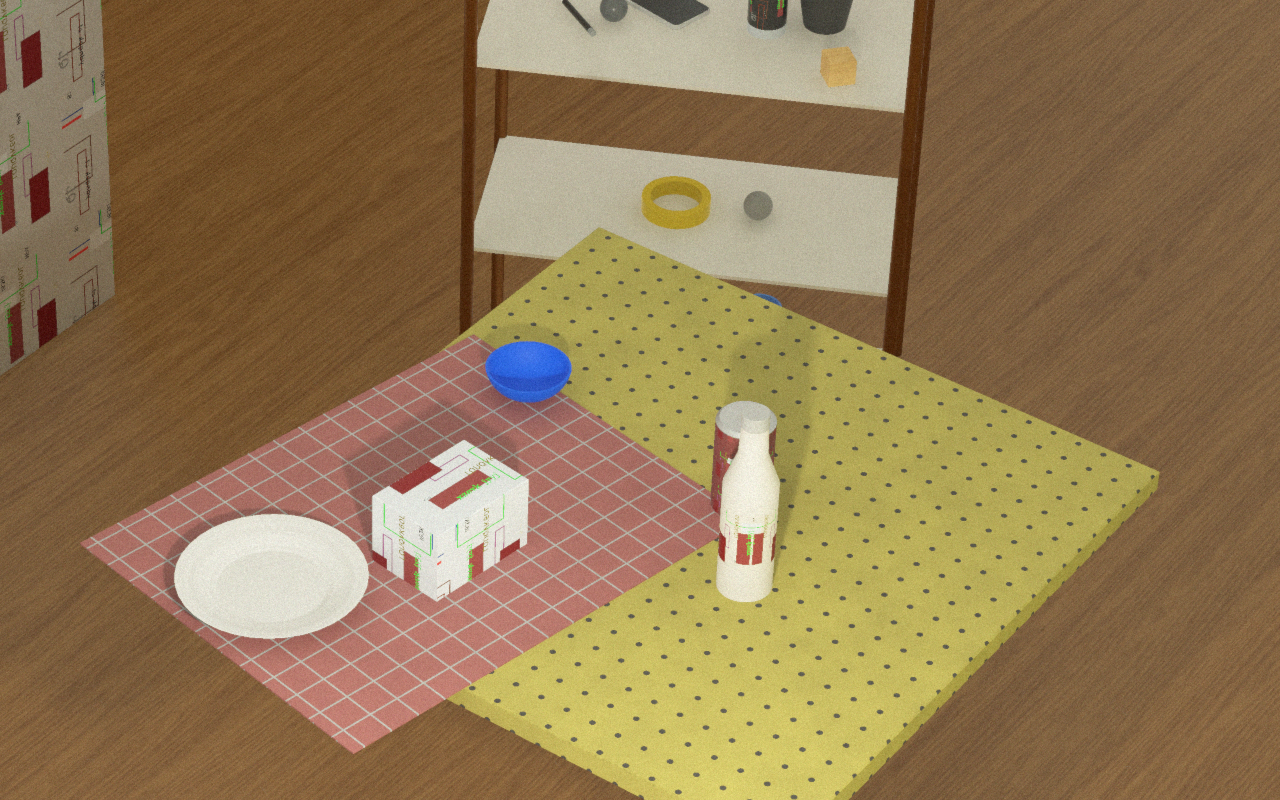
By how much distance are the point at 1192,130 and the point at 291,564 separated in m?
2.81

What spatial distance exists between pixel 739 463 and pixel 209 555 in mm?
576

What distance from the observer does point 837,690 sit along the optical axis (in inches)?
169.91

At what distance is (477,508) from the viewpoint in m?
4.38

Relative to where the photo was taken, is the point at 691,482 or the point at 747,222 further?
the point at 747,222

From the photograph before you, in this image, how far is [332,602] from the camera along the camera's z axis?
437.8 centimetres

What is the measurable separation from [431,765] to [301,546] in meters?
1.17

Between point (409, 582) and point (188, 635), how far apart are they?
1.40m

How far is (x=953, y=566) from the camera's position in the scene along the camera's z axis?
176.48 inches

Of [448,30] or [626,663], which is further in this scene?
[448,30]

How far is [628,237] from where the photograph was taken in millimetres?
6000

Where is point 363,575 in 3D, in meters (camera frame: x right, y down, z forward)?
(-0.291, 0.185, 4.402)

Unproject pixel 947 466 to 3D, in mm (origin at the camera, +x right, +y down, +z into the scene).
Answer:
(340, 74, 4620)

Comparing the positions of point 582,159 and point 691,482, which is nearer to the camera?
point 691,482

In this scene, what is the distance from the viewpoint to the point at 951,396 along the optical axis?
4.72m

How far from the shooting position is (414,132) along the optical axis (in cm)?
676.4

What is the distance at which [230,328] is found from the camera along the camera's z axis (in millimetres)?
6323
